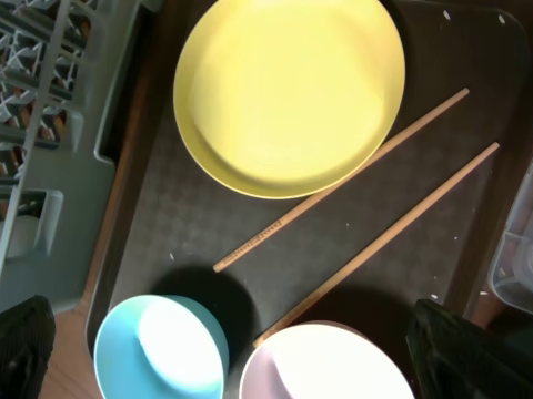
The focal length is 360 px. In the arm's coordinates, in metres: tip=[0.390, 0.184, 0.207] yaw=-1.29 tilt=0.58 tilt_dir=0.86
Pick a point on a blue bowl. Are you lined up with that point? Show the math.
Blue bowl: pixel (161, 358)
Where the gripper would land: (314, 252)
Error right in the picture ≈ -0.141 m
Error up in the picture ≈ -0.105 m
Picture right, in the arm's axes = (cos(yaw), sin(yaw)) = (cos(-1.29), sin(-1.29)) = (0.277, -0.961)
Picture up, in the arm's axes = (-sin(yaw), cos(yaw)) = (0.961, 0.277)
Move = error right * picture right + error up * picture up = -0.141 * (0.277, -0.961) + (-0.105) * (0.961, 0.277) = (-0.140, 0.106) m
Goal = tip + move = (0.390, 0.184) + (-0.140, 0.106) = (0.250, 0.290) m
Distance to move = sqrt((-0.140)^2 + 0.106^2) = 0.176 m
Lined up (within 0.02 m)? 0.176 >= 0.02, so no
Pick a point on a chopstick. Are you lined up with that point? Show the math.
Chopstick: pixel (374, 247)
Where the gripper would land: (314, 252)
Error right in the picture ≈ 0.045 m
Error up in the picture ≈ 0.006 m
Picture right, in the arm's axes = (cos(yaw), sin(yaw)) = (cos(-1.29), sin(-1.29)) = (0.277, -0.961)
Picture up, in the arm's axes = (-sin(yaw), cos(yaw)) = (0.961, 0.277)
Move = error right * picture right + error up * picture up = 0.045 * (0.277, -0.961) + 0.006 * (0.961, 0.277) = (0.018, -0.042) m
Goal = tip + move = (0.390, 0.184) + (0.018, -0.042) = (0.408, 0.142) m
Distance to move = sqrt(0.018^2 + (-0.042)^2) = 0.046 m
Lined up (within 0.02 m)? 0.046 >= 0.02, so no
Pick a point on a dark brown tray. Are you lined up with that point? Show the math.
Dark brown tray: pixel (181, 216)
Where the gripper would land: (314, 252)
Error right in the picture ≈ -0.120 m
Error up in the picture ≈ 0.028 m
Picture right, in the arm's axes = (cos(yaw), sin(yaw)) = (cos(-1.29), sin(-1.29)) = (0.277, -0.961)
Picture up, in the arm's axes = (-sin(yaw), cos(yaw)) = (0.961, 0.277)
Move = error right * picture right + error up * picture up = -0.120 * (0.277, -0.961) + 0.028 * (0.961, 0.277) = (-0.006, 0.123) m
Goal = tip + move = (0.390, 0.184) + (-0.006, 0.123) = (0.384, 0.307) m
Distance to move = sqrt((-0.006)^2 + 0.123^2) = 0.123 m
Lined up (within 0.02 m)? 0.123 >= 0.02, so no
